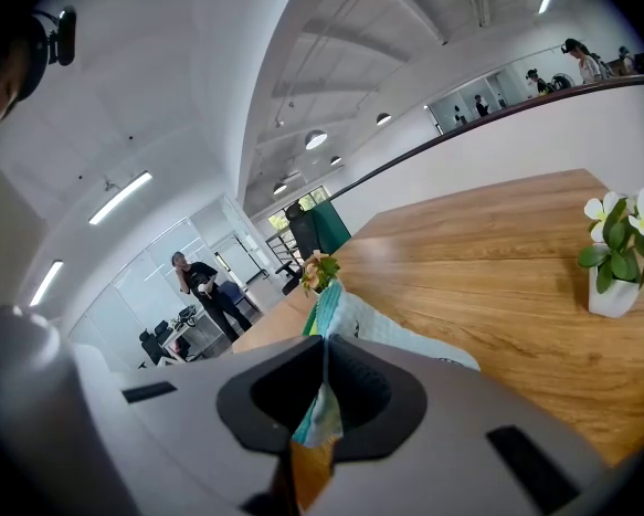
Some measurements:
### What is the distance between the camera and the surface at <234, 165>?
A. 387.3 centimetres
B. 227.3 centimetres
B

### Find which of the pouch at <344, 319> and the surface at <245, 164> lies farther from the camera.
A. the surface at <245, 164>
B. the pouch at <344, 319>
A

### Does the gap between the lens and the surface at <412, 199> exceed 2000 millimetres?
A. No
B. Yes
A

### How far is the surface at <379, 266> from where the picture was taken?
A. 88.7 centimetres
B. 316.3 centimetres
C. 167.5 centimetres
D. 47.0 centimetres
D

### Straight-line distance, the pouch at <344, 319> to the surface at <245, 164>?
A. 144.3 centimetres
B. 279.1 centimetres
B

